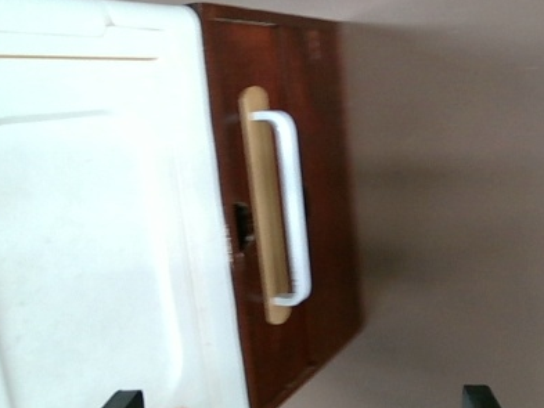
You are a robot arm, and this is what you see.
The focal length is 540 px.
i need the depth for the point at 200,173

40.6 cm

i need the depth for the point at 431,104

50.6 cm

i need the depth for the point at 50,183

31.9 cm

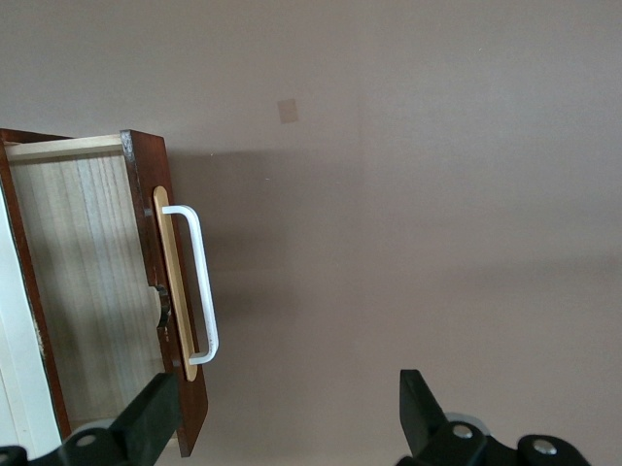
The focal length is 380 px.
i need the depth for the point at 297,114

49.3 cm

i need the depth for the point at 181,94

49.0 cm

i need the depth for the point at 55,29

47.6 cm

